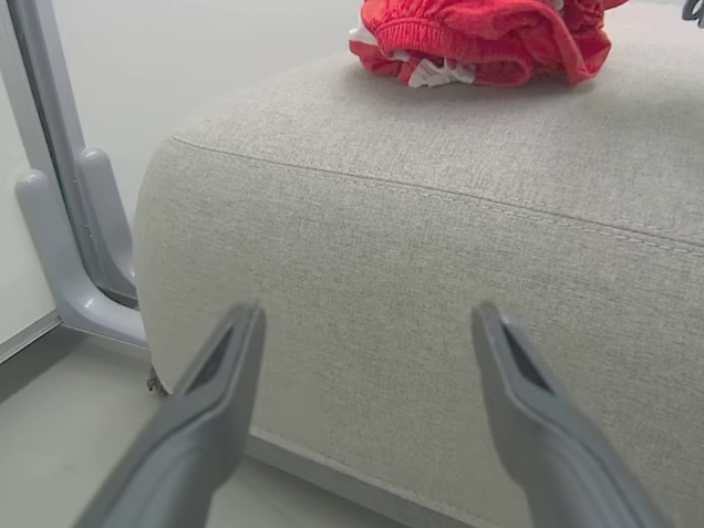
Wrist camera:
| the spot at pixel (x=694, y=414) vs the spot at pixel (x=428, y=55) farther | The spot at pixel (x=428, y=55) |
| the spot at pixel (x=141, y=49) distance to camera | 68.3 cm |
| depth diff the spot at pixel (x=95, y=423) - the spot at pixel (x=441, y=451) | 27.3 cm |
| the spot at pixel (x=401, y=8) z-depth | 33.6 cm |
| the spot at pixel (x=83, y=166) depth from viewpoint | 64.4 cm |
| distance between the spot at pixel (x=428, y=55) and the spot at pixel (x=441, y=451) | 26.3 cm |
| distance the spot at pixel (x=694, y=414) to the spot at pixel (x=401, y=8) | 28.2 cm |
| the spot at pixel (x=141, y=49) / the spot at pixel (x=95, y=423) distance | 45.0 cm |
